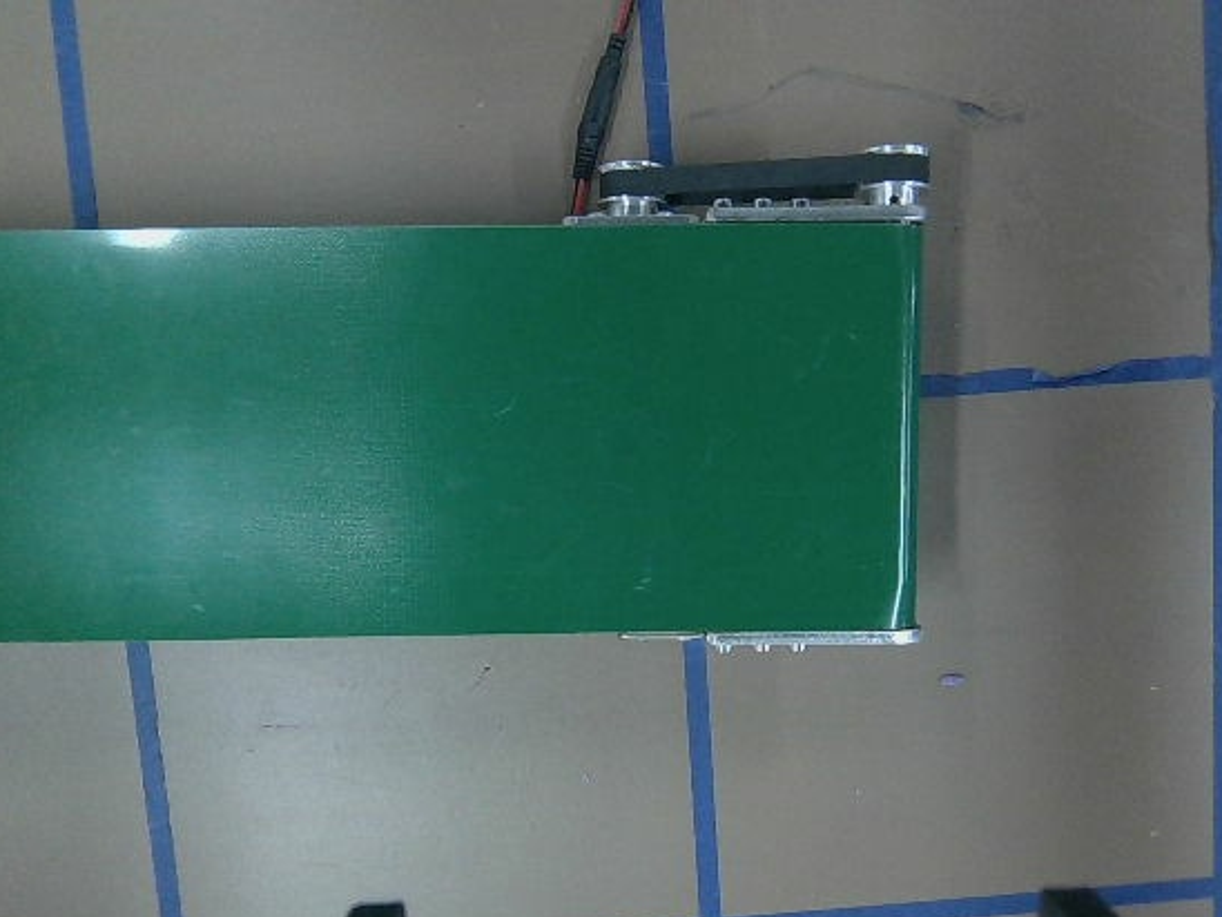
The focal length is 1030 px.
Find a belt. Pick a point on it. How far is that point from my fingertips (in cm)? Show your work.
Where the fingertips would meet: pixel (716, 916), depth ≈ 16.0 cm
Belt: pixel (411, 425), depth ≈ 37.5 cm
Ahead = object depth − fingertip depth = 37.5 − 16.0 = 21.5 cm
Right of the fingertips ≈ -9.7 cm
Down from the fingertips ≈ -9.8 cm
Distance = √(ahead² + right² + down²) = √(21.5² + (-9.7)² + (-9.8)²) = 25.5 cm
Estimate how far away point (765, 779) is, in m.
0.47
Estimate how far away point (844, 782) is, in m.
0.47
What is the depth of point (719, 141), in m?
0.43
